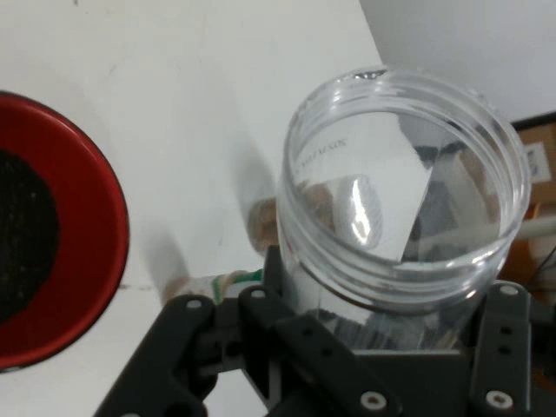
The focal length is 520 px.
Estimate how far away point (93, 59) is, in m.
0.425
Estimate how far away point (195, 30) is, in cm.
51.9
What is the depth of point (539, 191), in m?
1.319
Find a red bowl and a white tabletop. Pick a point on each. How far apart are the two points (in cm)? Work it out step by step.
Red bowl: pixel (95, 253), depth ≈ 34.8 cm
White tabletop: pixel (201, 113), depth ≈ 50.5 cm
Difference in the image plane ≈ 12.9 cm
Depth difference = 50.5 − 34.8 = 15.7 cm
Total distance = √(difference in the image plane² + depth difference²) = √(12.9² + 15.7²) = 20.3 cm
